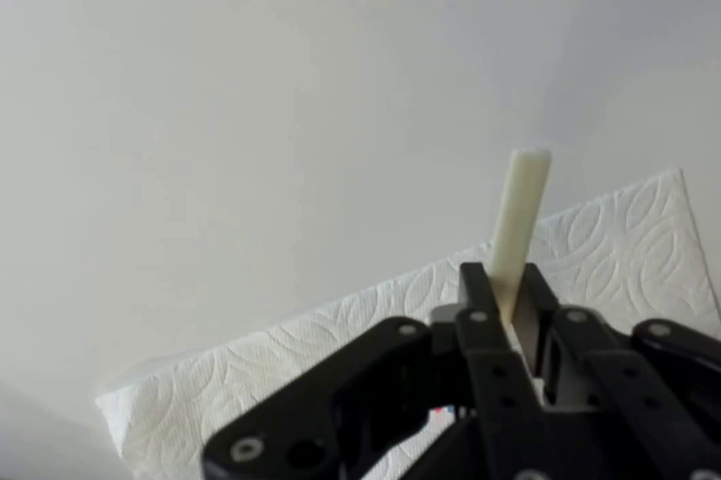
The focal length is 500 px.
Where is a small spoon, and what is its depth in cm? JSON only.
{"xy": [521, 210], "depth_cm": 14.6}
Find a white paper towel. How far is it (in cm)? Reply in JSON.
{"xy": [619, 264], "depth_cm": 22.5}
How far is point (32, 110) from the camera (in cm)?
19.8
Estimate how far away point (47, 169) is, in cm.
20.3
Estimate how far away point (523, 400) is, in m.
0.090
